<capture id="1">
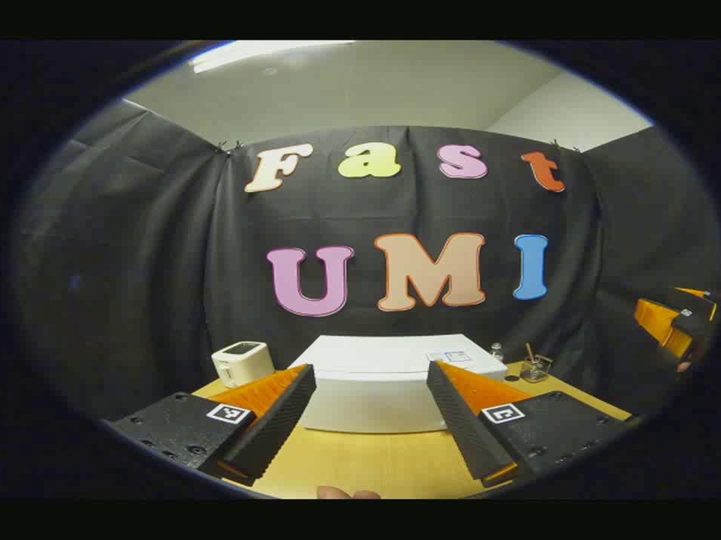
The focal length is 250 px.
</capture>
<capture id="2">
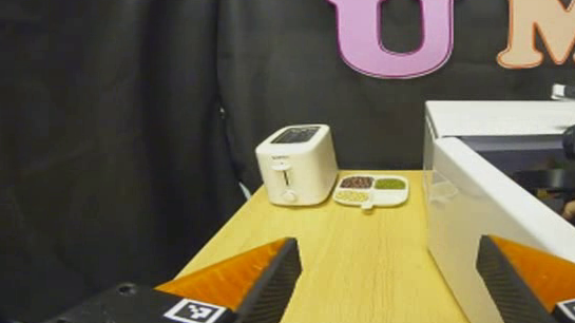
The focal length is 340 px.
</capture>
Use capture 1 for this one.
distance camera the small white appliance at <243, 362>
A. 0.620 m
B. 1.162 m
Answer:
A.
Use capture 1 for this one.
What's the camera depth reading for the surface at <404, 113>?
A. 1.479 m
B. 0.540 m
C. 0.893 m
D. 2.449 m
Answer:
A.
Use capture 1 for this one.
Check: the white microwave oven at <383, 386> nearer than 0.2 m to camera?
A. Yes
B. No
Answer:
B.
